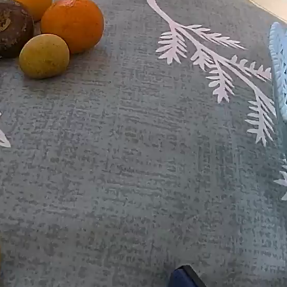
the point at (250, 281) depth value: 5 inches
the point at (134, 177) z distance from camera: 5 inches
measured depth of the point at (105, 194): 5 inches
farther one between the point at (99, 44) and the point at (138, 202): the point at (99, 44)
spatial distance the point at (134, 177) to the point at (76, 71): 3 inches
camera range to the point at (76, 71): 7 inches
